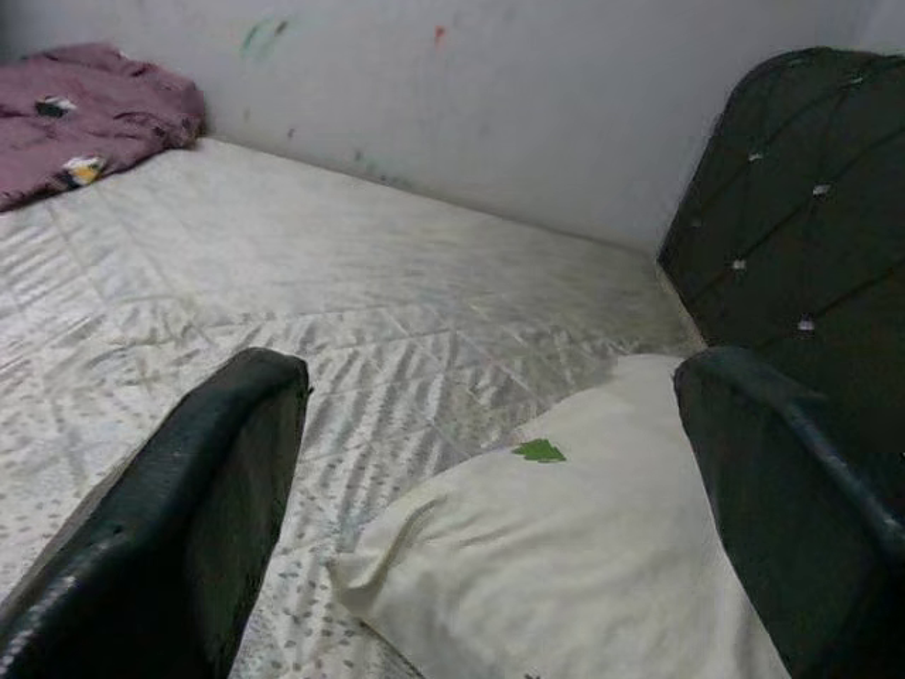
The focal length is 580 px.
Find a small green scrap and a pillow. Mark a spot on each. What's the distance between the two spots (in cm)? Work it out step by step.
Small green scrap: at (535, 451), depth ≈ 52.4 cm
Pillow: at (560, 558), depth ≈ 42.1 cm
Gap in the image plane ≈ 5.6 cm
Depth gap = 52.4 − 42.1 = 10.3 cm
Total distance = √(gap in the image plane² + depth gap²) = √(5.6² + 10.3²) = 11.7 cm
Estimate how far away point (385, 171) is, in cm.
149.9
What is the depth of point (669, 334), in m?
1.13
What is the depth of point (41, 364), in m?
0.66
